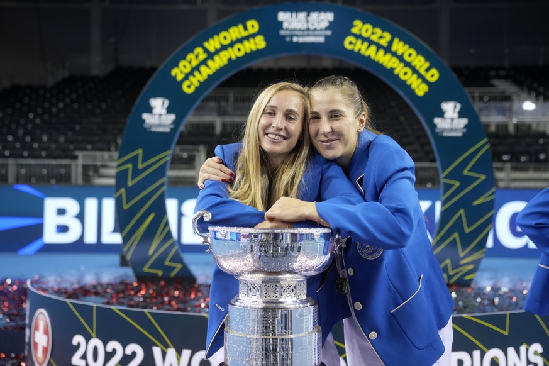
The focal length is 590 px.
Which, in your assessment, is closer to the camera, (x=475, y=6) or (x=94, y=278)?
(x=94, y=278)

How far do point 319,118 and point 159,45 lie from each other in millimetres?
15396

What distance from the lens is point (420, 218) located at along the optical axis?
1918 mm

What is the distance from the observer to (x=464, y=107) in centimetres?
549

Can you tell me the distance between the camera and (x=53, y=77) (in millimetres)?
16125

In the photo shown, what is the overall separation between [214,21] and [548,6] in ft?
29.0

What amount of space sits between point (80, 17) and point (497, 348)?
15723mm

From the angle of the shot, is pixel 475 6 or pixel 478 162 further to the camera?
pixel 475 6

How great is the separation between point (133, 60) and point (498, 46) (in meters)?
10.1

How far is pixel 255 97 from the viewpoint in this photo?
2.81 metres

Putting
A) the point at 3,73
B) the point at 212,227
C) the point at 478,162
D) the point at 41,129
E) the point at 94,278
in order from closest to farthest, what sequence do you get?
the point at 212,227 → the point at 478,162 → the point at 94,278 → the point at 41,129 → the point at 3,73

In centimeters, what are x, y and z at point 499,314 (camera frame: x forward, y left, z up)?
(281, -106, -62)

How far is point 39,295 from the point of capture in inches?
123

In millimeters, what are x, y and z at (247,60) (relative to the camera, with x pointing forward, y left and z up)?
(5523, 252, 1144)

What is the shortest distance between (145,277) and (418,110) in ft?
9.85

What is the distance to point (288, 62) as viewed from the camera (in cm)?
1672

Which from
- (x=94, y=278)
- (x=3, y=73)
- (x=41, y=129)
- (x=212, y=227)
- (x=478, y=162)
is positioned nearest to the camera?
(x=212, y=227)

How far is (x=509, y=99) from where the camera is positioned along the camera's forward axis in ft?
44.8

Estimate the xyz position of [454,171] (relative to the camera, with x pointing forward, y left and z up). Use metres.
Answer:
(5.41, -1.64, 0.11)

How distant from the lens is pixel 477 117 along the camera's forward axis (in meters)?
5.45

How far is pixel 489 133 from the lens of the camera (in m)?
12.2

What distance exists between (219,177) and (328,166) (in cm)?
35
